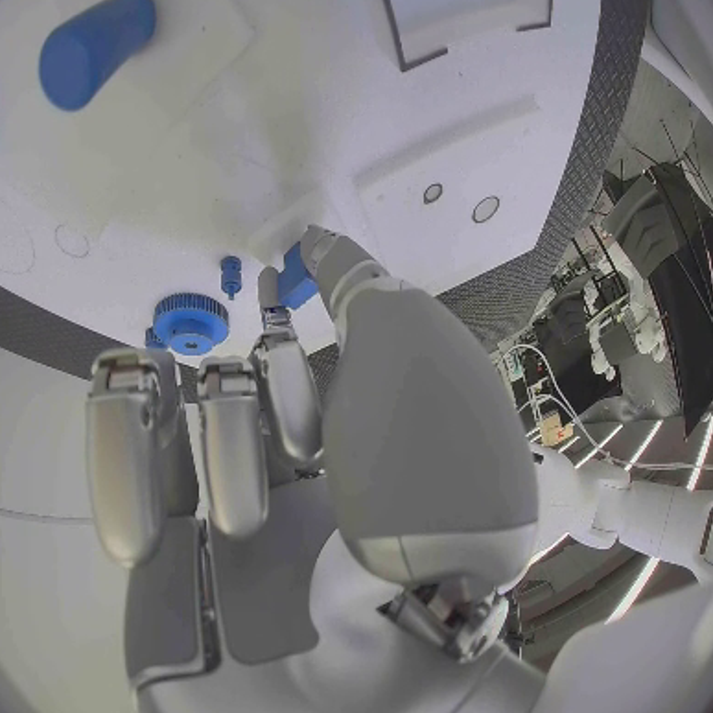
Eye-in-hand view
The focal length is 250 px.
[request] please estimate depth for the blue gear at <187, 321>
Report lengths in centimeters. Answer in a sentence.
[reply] Relative to the camera, the blue gear at <187, 321> sits at a depth of 15.6 cm.
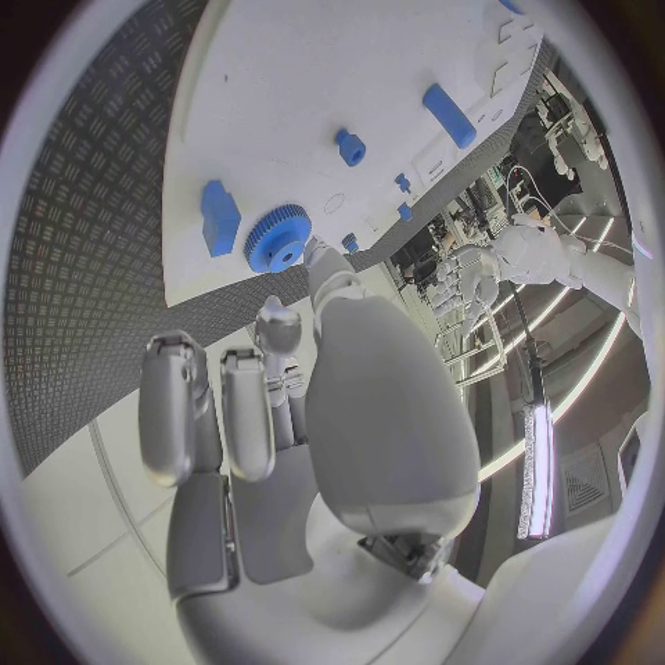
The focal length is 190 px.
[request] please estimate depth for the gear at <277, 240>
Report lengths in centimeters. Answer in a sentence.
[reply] Relative to the camera, the gear at <277, 240> sits at a depth of 13.3 cm.
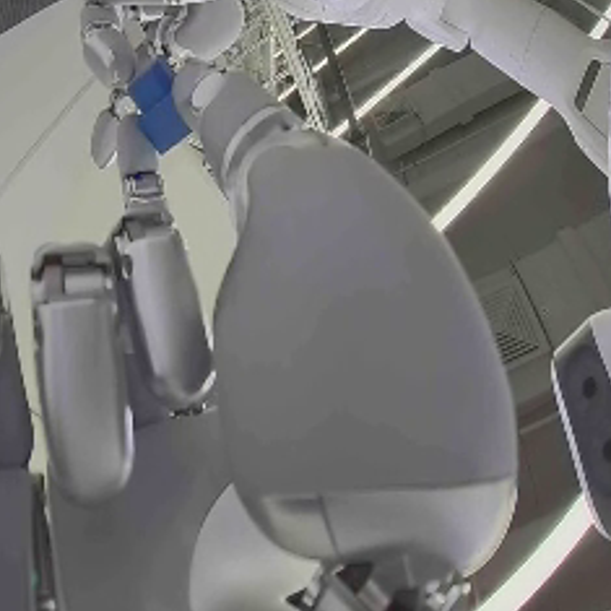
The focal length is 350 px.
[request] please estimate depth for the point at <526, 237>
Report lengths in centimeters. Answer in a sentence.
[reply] Relative to the camera, the point at <526, 237> sits at a depth of 255.0 cm.
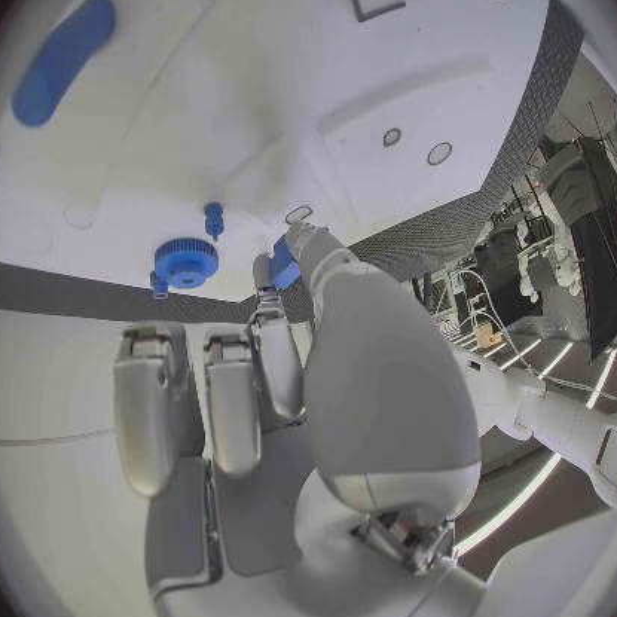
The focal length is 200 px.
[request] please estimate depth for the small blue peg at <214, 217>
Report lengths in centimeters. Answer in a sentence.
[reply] Relative to the camera, the small blue peg at <214, 217> sits at a depth of 13.0 cm.
